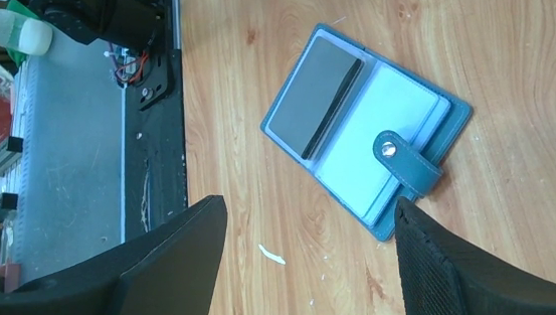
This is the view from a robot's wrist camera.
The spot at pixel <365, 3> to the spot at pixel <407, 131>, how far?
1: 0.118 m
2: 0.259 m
1
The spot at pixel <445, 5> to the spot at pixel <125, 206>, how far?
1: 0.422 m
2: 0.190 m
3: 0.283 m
1
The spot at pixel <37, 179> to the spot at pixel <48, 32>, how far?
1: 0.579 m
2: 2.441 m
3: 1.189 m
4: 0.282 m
4
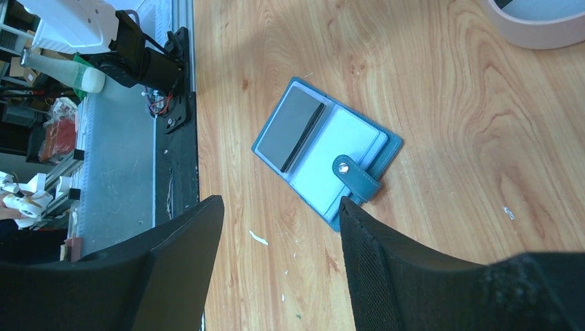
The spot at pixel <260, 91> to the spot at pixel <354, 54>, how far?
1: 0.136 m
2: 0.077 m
1
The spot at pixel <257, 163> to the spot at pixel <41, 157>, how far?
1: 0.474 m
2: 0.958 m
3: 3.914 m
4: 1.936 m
3
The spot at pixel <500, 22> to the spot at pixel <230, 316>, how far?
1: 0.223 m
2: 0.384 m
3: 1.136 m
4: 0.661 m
2
